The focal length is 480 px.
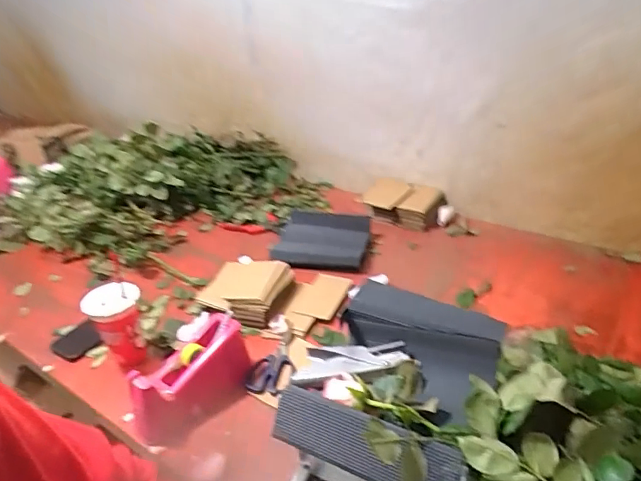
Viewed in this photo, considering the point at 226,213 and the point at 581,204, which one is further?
the point at 226,213

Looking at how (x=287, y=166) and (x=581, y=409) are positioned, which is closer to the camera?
(x=581, y=409)

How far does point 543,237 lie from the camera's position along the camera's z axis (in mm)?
1177

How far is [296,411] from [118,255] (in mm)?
763

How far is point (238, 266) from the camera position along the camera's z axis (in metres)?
1.093

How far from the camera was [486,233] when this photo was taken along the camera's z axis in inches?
48.50

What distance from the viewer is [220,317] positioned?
0.815 metres

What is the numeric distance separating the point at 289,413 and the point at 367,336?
0.567ft

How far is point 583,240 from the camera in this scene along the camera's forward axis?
3.801 ft

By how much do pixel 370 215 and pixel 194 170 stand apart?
0.528m

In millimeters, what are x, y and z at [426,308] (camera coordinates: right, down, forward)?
(148, 95, 667)

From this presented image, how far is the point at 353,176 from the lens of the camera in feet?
5.005

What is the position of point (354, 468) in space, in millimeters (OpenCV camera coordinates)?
(37, 246, 518)

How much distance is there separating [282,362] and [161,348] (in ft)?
0.790

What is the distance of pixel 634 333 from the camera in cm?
84.6

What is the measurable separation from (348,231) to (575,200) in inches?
21.45

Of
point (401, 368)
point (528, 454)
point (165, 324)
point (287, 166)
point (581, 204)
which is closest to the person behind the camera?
point (528, 454)

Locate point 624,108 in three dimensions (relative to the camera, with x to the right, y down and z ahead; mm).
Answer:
(610, -265, 963)

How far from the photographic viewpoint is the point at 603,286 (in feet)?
3.068

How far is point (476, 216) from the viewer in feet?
4.493

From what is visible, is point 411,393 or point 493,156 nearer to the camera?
point 411,393

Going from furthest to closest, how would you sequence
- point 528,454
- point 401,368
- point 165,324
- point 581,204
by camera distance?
1. point 581,204
2. point 165,324
3. point 401,368
4. point 528,454

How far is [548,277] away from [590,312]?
145 millimetres
